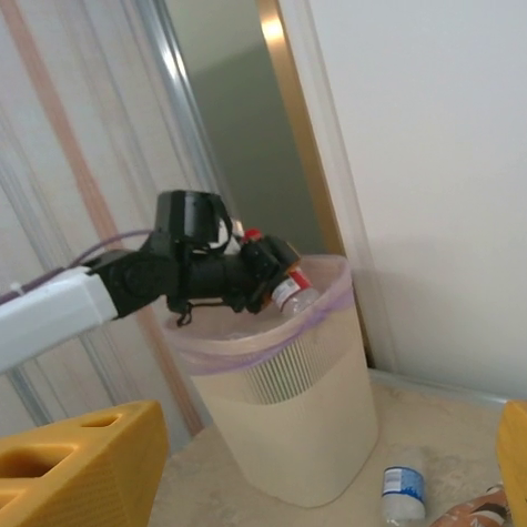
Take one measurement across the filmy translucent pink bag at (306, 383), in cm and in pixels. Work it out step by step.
Actual size ≈ 23.7 cm
Opposite edges: (216, 424), (364, 357)
Apparent size = √((364 − 216)² + (424 − 357)²) = 162 px
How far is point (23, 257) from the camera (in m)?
0.70
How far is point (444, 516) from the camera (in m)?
0.51
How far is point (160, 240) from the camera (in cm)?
47.9
